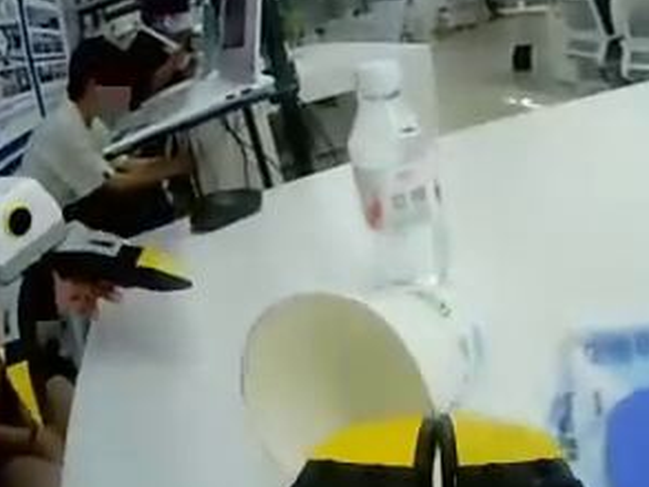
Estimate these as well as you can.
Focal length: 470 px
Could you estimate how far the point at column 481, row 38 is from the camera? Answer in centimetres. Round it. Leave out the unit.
440
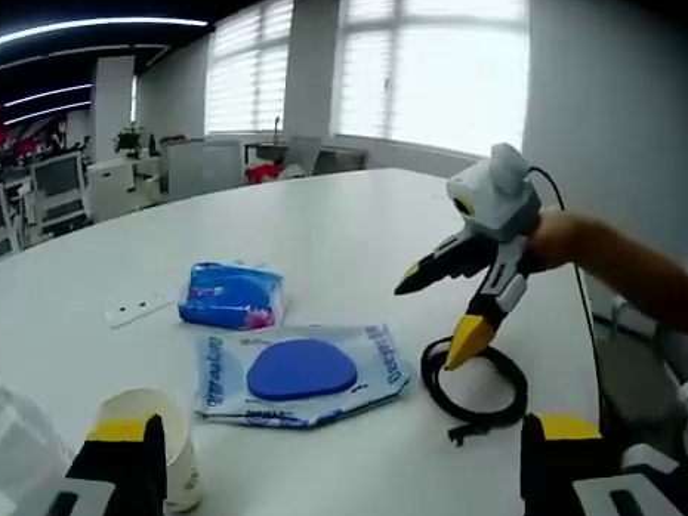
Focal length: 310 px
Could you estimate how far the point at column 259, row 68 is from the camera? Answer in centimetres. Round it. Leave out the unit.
308
